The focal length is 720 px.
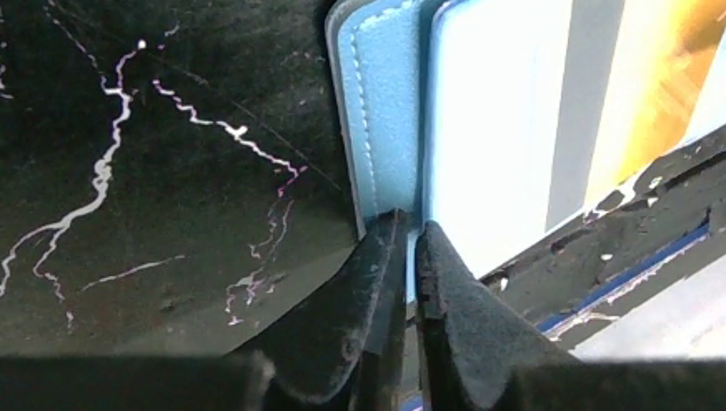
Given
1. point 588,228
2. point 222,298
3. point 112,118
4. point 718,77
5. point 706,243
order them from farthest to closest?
point 706,243, point 588,228, point 718,77, point 222,298, point 112,118

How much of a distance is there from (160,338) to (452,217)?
61 mm

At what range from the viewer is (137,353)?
13.8 cm

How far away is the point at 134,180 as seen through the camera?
103mm

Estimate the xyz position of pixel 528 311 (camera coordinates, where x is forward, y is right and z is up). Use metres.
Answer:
(0.275, 0.063, -0.040)

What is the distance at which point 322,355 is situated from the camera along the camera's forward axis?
78mm

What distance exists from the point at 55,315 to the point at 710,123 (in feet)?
0.542

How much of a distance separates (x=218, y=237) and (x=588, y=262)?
0.604 ft

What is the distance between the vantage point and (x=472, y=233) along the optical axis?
0.161 m

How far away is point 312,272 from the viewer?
5.97 inches

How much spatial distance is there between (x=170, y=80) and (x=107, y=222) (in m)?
0.026

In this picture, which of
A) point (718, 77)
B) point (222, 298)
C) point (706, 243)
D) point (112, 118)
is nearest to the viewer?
point (112, 118)

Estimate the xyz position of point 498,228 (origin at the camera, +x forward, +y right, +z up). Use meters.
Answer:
(0.167, 0.032, -0.005)

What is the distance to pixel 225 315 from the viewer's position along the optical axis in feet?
0.478

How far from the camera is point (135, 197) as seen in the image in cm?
10.6

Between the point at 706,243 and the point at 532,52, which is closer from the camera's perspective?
the point at 532,52

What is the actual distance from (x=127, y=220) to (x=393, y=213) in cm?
5.1

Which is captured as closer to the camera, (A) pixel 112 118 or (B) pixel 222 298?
(A) pixel 112 118

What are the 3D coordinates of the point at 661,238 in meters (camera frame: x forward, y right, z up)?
(0.306, 0.130, -0.014)

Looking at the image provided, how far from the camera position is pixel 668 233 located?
1.010 feet

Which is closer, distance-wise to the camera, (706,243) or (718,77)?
(718,77)

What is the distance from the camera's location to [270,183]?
0.396ft

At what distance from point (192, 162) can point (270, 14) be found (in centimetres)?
2.6
